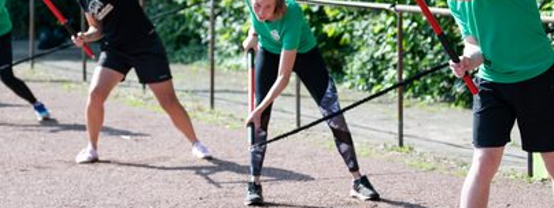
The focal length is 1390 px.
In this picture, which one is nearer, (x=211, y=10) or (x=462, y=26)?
(x=462, y=26)

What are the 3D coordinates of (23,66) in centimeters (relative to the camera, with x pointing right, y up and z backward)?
(-291, 43, -1582)

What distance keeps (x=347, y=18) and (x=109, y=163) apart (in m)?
4.55

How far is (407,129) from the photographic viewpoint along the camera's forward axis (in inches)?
424

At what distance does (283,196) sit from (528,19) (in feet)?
8.10

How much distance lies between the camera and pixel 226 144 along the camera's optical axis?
10048mm

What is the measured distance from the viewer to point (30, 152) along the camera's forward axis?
963cm

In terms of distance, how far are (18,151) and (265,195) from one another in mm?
2440

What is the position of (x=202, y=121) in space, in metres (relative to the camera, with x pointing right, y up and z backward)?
(-0.61, -0.14, -11.32)

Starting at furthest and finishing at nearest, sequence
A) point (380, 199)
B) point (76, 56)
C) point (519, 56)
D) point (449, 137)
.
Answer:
1. point (76, 56)
2. point (449, 137)
3. point (380, 199)
4. point (519, 56)

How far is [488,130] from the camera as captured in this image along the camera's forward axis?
5989 millimetres

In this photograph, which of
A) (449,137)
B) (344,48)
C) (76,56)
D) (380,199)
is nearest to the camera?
(380,199)

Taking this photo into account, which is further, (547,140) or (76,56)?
(76,56)

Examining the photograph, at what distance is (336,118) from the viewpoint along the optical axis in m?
7.95

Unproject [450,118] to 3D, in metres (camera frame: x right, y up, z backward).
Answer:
(1.39, -0.12, -11.27)

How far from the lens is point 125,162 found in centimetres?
923

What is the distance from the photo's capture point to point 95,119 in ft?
30.2

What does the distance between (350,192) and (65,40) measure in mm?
11156

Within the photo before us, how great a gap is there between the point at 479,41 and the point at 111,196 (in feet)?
9.23

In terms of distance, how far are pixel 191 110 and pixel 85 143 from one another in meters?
1.96

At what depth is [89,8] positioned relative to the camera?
30.8 ft

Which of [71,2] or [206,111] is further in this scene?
[71,2]

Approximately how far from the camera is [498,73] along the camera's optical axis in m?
5.93
